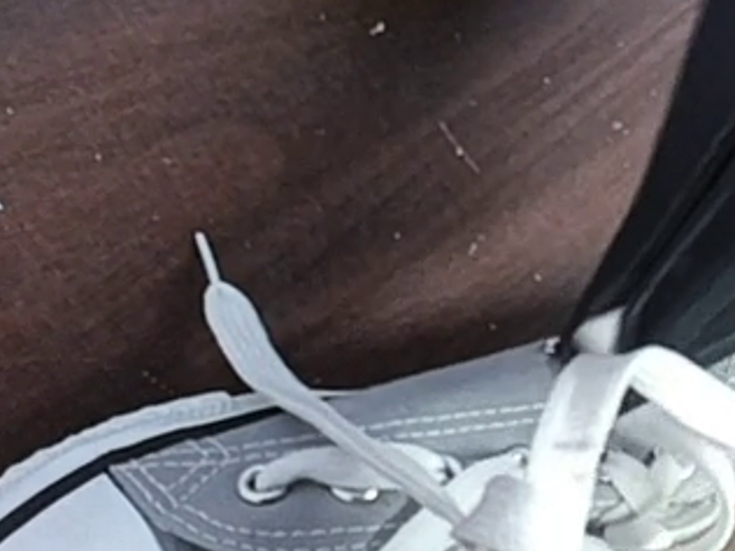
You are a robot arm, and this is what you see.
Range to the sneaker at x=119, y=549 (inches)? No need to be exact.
Maybe 5 inches.
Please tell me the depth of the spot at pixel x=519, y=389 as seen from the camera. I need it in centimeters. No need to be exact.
The depth is 16 centimeters.
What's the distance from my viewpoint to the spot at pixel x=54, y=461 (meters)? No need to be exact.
It's roughly 0.14 meters from the lens.
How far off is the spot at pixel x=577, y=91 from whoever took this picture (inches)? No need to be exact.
About 10 inches from the camera.
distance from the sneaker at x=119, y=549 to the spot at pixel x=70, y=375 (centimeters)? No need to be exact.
It comes to 6 centimeters.
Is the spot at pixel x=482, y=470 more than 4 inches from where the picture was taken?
yes
